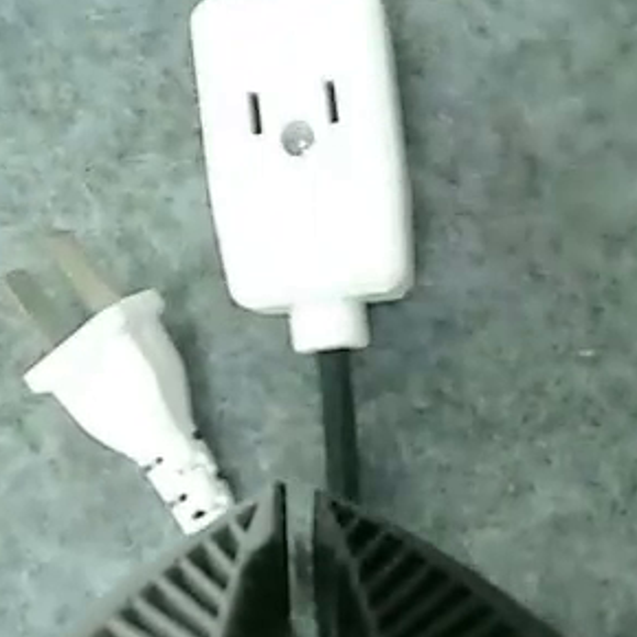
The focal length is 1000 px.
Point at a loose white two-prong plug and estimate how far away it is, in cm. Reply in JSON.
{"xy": [119, 367], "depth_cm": 14.5}
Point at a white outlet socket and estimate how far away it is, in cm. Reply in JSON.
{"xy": [297, 137], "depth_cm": 14.2}
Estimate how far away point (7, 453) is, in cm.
15.7
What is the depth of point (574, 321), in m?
0.151
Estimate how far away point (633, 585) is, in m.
0.145
